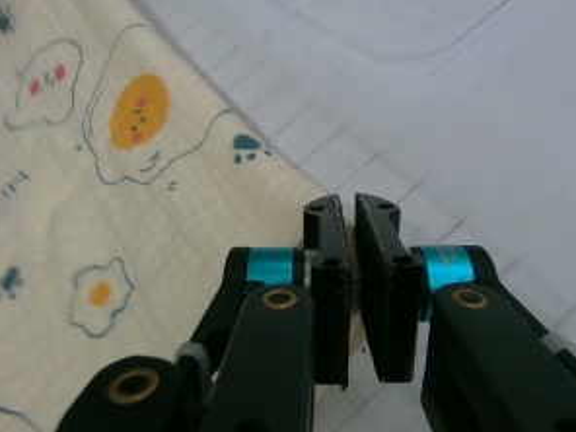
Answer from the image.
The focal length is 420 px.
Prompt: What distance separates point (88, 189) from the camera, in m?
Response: Approximately 0.193 m

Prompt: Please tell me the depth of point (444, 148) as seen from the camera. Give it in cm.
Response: Approximately 14.5 cm

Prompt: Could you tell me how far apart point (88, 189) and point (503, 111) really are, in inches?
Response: Approximately 6.8 in

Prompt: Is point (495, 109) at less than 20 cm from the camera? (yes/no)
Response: Yes

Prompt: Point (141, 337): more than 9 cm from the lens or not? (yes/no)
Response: Yes

